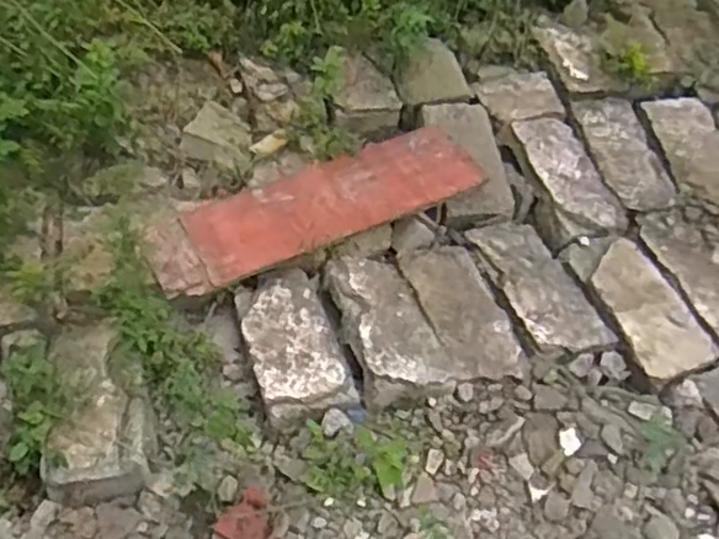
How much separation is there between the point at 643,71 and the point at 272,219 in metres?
1.13

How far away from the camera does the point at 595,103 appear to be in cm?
212.6

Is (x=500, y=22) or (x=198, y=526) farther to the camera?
(x=500, y=22)

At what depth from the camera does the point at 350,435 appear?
58.49 inches

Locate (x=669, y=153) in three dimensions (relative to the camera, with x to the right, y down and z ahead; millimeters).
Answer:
(819, -308, 2067)

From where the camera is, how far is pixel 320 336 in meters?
1.60

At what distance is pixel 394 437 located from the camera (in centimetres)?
149.8

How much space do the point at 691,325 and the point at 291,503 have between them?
97.1 cm

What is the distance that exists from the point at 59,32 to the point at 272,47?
55.4 centimetres

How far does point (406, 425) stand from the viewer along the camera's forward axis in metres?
1.51

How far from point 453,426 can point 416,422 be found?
0.08 meters

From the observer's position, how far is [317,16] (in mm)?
2065

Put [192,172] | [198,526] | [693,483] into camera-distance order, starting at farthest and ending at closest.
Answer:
[192,172], [693,483], [198,526]

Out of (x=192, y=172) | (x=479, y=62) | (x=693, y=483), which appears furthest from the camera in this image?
(x=479, y=62)

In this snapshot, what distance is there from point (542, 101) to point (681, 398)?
35.00 inches

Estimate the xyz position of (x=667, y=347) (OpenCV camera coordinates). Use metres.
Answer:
(0.671, 0.171, 1.700)

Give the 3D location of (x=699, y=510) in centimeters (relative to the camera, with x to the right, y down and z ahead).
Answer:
(65.9, 46.7, 151.6)

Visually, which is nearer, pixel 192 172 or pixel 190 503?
pixel 190 503

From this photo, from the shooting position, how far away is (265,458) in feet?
4.85

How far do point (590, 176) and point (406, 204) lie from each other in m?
0.51

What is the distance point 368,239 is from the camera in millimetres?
1809

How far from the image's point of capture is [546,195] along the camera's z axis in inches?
75.89

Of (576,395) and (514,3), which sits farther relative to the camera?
(514,3)
